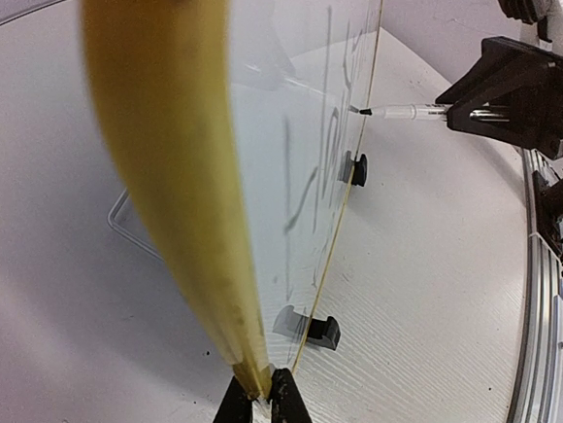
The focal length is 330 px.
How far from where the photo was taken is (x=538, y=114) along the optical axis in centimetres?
17.3

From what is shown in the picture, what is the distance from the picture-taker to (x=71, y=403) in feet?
0.456

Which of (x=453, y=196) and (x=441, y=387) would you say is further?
(x=453, y=196)

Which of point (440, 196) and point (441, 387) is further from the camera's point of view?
point (440, 196)

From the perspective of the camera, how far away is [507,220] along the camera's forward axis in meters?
0.417

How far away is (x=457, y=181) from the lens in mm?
400

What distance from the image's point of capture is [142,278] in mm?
194

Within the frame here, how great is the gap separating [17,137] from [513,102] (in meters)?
0.370

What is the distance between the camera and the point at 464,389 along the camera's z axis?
24.4 centimetres

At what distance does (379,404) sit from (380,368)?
0.092ft

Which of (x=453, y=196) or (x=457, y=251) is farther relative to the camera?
(x=453, y=196)

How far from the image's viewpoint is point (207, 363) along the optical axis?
18.5 cm

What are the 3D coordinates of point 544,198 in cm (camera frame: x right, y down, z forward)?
(49.4, -2.3, 48.7)

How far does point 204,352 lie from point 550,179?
761 millimetres

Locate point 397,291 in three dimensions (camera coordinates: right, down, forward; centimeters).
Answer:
(10.0, 6.8, 26.9)

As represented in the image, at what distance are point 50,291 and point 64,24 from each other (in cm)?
30.5

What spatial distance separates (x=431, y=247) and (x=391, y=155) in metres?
0.115

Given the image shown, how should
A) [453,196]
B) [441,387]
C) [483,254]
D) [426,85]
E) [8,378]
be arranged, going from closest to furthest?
[8,378] < [441,387] < [483,254] < [453,196] < [426,85]

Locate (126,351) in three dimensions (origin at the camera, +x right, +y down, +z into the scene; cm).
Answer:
(-9.1, 8.3, 16.9)

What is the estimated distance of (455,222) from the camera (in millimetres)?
353

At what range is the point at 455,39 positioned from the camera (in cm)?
55.9

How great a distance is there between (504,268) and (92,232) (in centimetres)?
44.5

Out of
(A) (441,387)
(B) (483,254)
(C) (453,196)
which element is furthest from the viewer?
(C) (453,196)
